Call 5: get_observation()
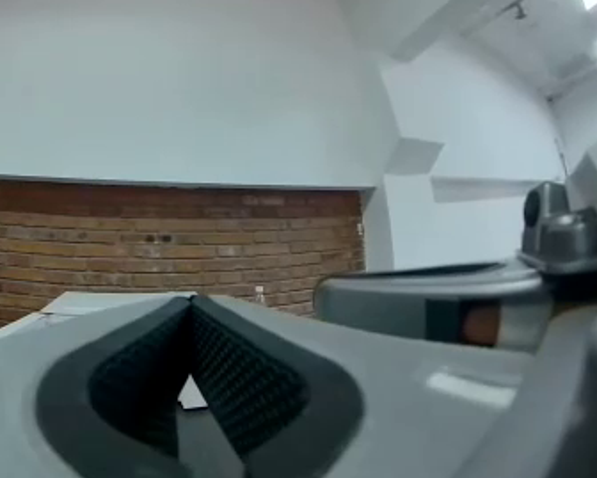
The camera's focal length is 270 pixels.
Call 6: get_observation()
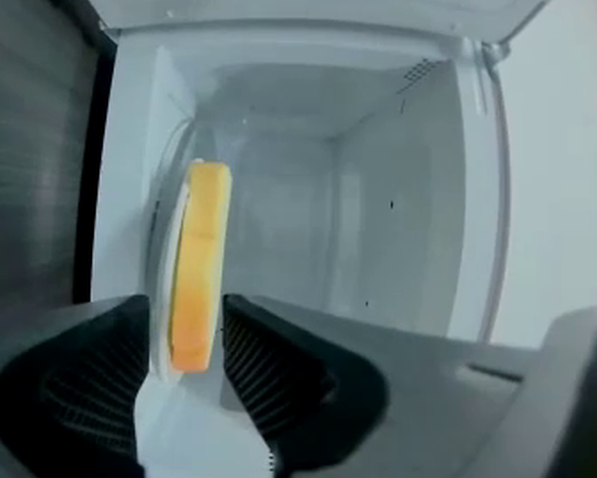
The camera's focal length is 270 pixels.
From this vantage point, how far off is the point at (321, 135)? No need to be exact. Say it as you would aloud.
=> thirty-six centimetres
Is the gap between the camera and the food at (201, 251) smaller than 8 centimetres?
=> no
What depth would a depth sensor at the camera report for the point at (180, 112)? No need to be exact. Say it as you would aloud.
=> seventeen centimetres
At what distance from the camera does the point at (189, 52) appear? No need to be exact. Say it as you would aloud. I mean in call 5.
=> ninety-nine centimetres
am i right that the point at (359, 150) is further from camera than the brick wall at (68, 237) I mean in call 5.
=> yes
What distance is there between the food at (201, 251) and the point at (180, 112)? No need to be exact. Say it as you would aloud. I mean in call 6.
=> twelve centimetres
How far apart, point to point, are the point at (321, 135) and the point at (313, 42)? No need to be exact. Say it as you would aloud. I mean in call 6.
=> twenty-three centimetres
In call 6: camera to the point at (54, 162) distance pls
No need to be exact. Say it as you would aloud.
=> nine centimetres
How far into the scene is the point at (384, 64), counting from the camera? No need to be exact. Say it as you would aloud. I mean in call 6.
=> fifteen centimetres
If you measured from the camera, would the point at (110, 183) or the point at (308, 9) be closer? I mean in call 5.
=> the point at (110, 183)
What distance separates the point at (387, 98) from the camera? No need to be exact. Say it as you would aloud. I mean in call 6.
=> twenty-two centimetres
